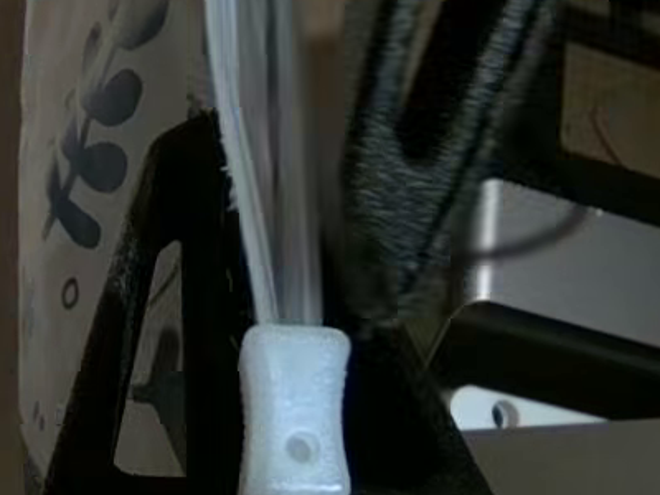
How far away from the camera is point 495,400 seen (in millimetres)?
432

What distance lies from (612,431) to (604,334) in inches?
4.84

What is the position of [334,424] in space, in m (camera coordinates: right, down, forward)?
(0.000, 0.012, 0.076)

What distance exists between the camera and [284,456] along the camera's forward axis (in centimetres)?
7.2

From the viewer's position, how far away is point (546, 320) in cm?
44.7

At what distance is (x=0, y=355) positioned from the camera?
0.246 m

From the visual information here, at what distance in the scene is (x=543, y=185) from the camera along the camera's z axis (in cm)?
46.4

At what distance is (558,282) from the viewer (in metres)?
0.449

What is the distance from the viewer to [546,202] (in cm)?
45.8

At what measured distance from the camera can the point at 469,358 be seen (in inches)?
17.55

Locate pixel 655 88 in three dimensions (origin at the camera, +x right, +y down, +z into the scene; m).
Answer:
(0.143, -0.073, 0.514)

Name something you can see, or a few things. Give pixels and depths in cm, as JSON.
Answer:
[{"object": "small white slider", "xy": [294, 421], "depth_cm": 7.3}]
